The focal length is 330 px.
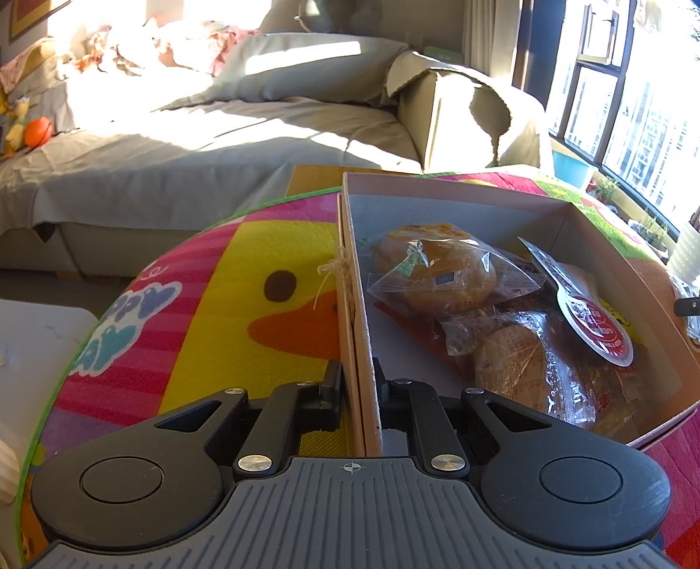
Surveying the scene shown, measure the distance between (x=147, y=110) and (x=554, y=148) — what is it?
10.924 feet

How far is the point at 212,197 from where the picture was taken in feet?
2.254

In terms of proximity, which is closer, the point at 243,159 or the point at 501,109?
the point at 501,109

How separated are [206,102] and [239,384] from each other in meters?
1.277

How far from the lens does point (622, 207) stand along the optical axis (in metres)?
1.832

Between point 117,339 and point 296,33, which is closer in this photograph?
point 117,339

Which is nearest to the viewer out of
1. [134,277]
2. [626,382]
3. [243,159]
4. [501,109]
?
[626,382]

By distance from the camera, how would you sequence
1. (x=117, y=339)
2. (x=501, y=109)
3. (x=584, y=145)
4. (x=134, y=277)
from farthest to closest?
1. (x=584, y=145)
2. (x=134, y=277)
3. (x=501, y=109)
4. (x=117, y=339)

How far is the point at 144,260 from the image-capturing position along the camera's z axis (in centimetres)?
80.9

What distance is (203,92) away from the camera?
1021 mm

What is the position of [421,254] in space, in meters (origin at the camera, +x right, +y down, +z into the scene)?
(0.036, -0.018, 0.166)

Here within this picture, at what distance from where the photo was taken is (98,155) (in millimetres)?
675

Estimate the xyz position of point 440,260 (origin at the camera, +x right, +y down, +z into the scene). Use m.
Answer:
(0.046, -0.014, 0.165)

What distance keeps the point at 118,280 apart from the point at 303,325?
1.000 meters

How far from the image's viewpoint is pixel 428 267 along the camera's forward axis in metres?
0.164

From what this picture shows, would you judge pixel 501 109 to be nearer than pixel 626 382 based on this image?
No

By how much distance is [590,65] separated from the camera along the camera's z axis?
190.4 centimetres

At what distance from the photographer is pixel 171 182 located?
65.8 centimetres

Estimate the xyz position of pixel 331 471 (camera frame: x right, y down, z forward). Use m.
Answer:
(-0.004, 0.035, 0.056)

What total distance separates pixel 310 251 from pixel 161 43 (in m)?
1.325

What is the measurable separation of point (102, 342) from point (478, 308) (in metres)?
0.250

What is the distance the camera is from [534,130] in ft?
1.888

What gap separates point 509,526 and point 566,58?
3.973 m
